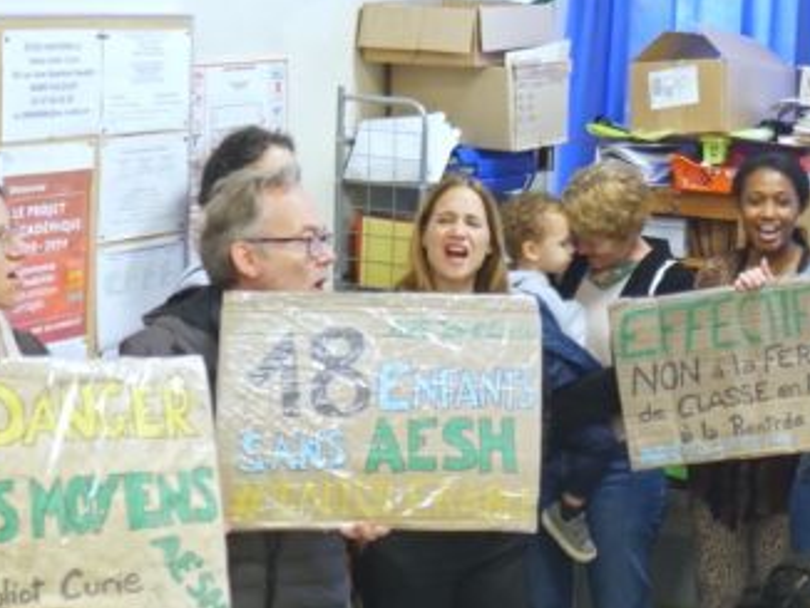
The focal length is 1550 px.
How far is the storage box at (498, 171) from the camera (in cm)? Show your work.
Opposite edges: (447, 168), (535, 176)
Real size ≈ 24.9 cm
Apparent size = √((535 − 447)² + (176 − 168)²) = 88 px
Depth = focal length × real size / apparent size = 1550 × 24.9 / 88 = 438.6 cm
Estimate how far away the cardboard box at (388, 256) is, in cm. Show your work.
Opposite edges: (383, 217), (383, 289)
Real size ≈ 18.9 cm
Apparent size = 289 − 217 = 72 px
Depth = focal length × real size / apparent size = 1550 × 18.9 / 72 = 406.9 cm
